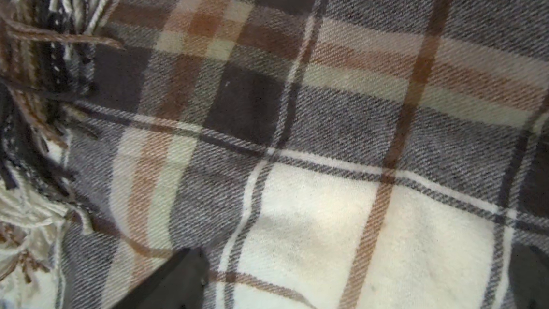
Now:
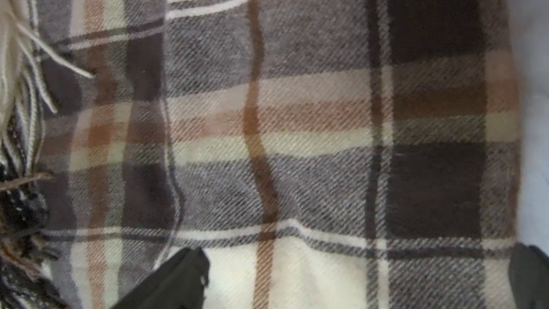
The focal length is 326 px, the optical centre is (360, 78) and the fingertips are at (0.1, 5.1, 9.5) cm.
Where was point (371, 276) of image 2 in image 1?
[497, 238]
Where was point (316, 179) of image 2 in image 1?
[454, 142]
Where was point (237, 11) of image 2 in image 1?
out of view
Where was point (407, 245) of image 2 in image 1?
[532, 220]
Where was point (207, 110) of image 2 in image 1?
[358, 44]
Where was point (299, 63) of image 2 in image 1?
[489, 36]
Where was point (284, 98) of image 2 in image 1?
[464, 61]
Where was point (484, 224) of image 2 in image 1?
out of view
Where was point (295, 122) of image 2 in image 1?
[467, 85]
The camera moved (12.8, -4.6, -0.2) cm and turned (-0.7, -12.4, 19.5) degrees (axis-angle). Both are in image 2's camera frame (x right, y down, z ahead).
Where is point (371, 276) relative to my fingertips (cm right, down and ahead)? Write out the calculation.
Same point in image 1: (497, 238)
Lens distortion: small
Without the rotation = (497, 238) rotated by (0.7, 12.4, -19.5) degrees = (642, 181)
Parallax in x = 642 − 371 = 271 px
Pixels from centre = 642 − 360 = 282 px
Depth = (focal length × move right − pixels from centre × move ahead) ÷ parallax = (326 × 12.8 − 282 × (-0.2)) ÷ 271 = (4172.8 − (-56.4)) ÷ 271 = 4229.2 ÷ 271 = 15.6 cm
Right of the camera ≈ 0.5 cm
Down from the camera ≈ 8.9 cm
Offset = (right, down, depth) − fingertips = (0.5, 8.9, 15.6) − (0.1, 5.1, 9.5) = (0.4, 3.8, 6.1) cm
Between the fingers? no
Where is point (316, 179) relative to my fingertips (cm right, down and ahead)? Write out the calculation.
Same point in image 1: (454, 142)
Lens distortion: small
Without the rotation = (454, 142) rotated by (0.7, 12.4, -19.5) degrees = (553, 93)
Parallax in x = 553 − 316 = 237 px
Pixels from centre = 553 − 360 = 193 px
Depth = (focal length × move right − pixels from centre × move ahead) ÷ parallax = (326 × 12.8 − 193 × (-0.2)) ÷ 237 = (4172.8 − (-38.6)) ÷ 237 = 4211.4 ÷ 237 = 17.8 cm
Right of the camera ≈ -2.4 cm
Down from the camera ≈ 5.2 cm
Offset = (right, down, depth) − fingertips = (-2.4, 5.2, 17.8) − (0.1, 5.1, 9.5) = (-2.5, 0.1, 8.3) cm
Between the fingers? no
